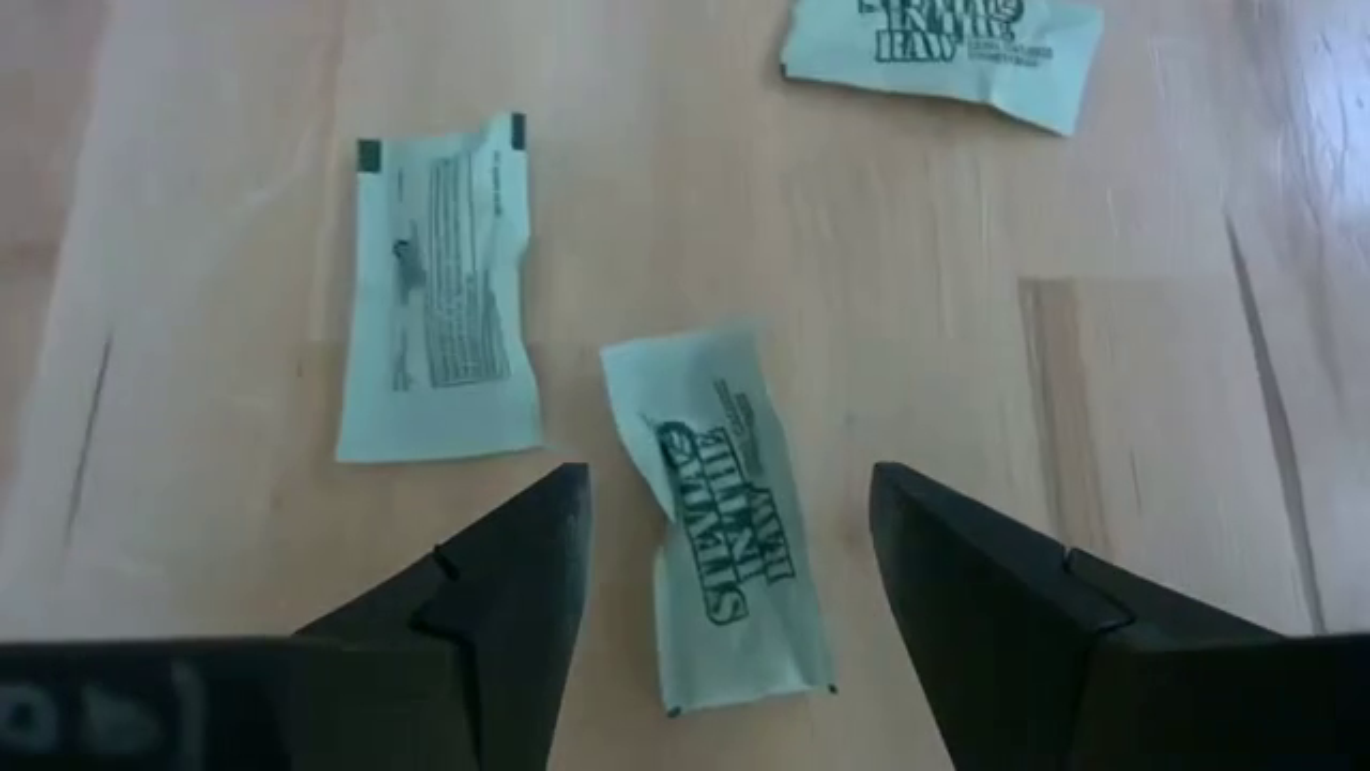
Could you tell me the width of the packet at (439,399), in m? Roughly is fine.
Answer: 0.03 m
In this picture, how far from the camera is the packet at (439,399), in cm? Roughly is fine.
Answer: 12 cm
